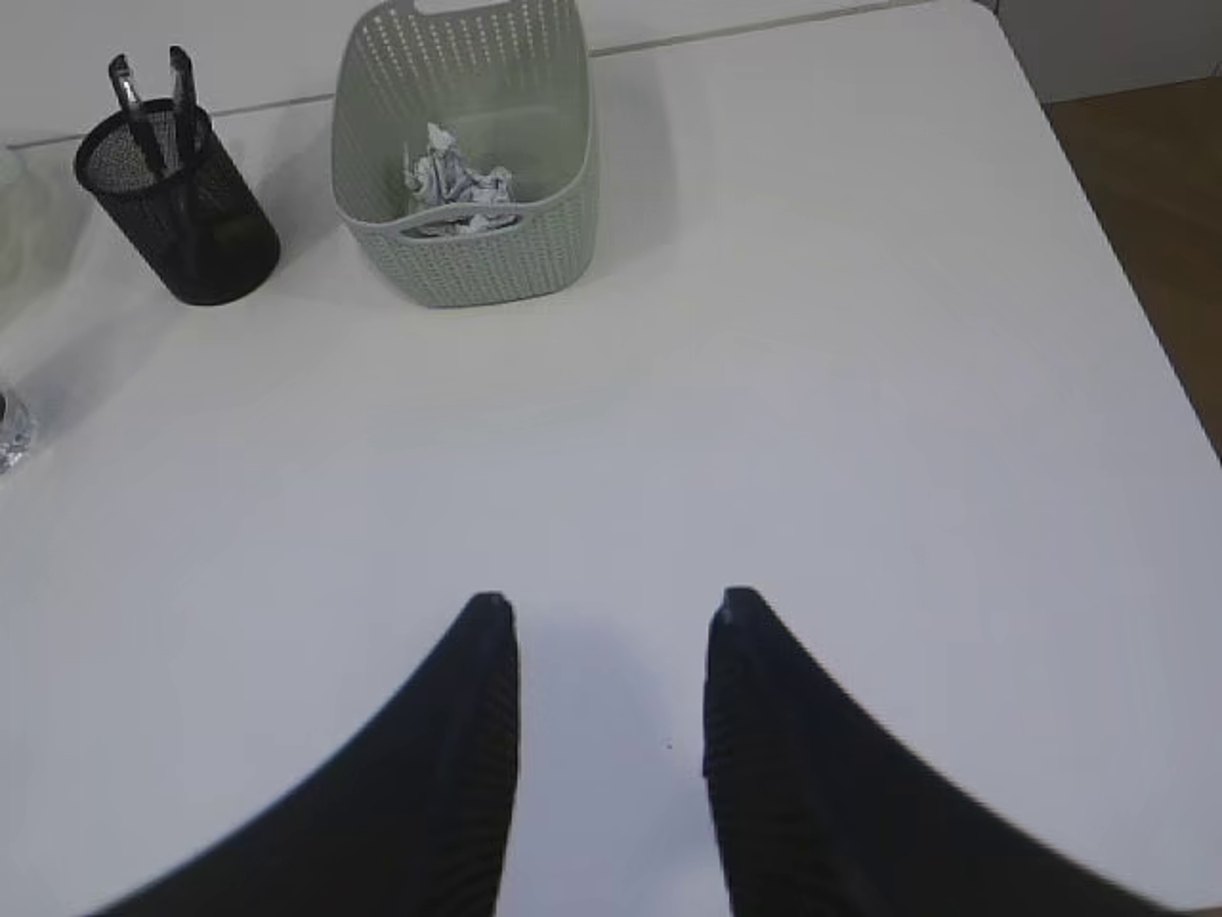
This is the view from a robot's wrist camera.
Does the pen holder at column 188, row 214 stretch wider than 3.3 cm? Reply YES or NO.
YES.

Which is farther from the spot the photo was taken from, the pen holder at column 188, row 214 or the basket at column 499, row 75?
basket

